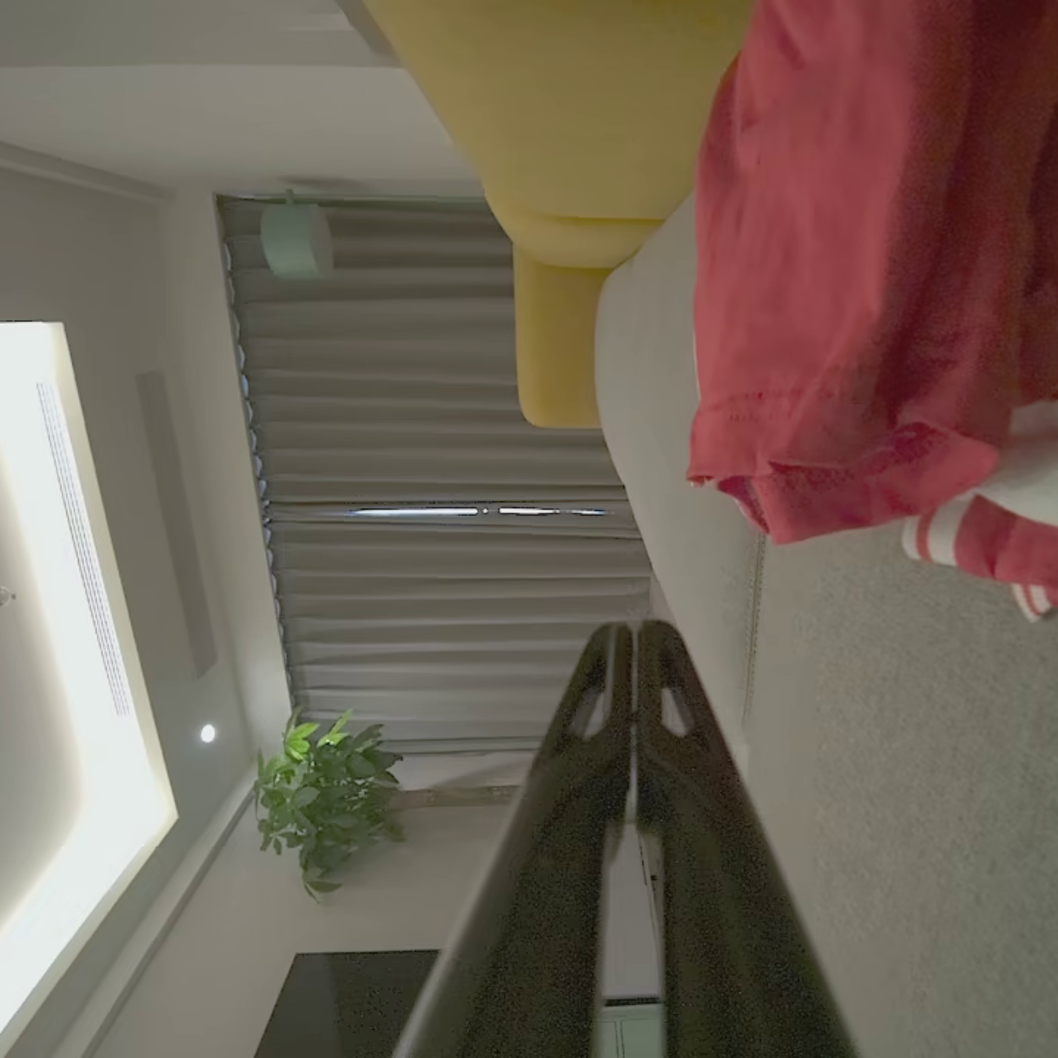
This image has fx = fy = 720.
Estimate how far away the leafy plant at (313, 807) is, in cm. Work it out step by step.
True size ≈ 69.5 cm
Endpoints: (263, 846), (388, 751)
Size in the image = √((388 − 263)² + (846 − 751)²) = 157 px
Depth = focal length × true size ÷ size in the image = 720 × 69.5 ÷ 157 = 318.7 cm
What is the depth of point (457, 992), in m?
0.056
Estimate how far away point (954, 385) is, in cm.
12.6
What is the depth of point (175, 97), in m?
1.740
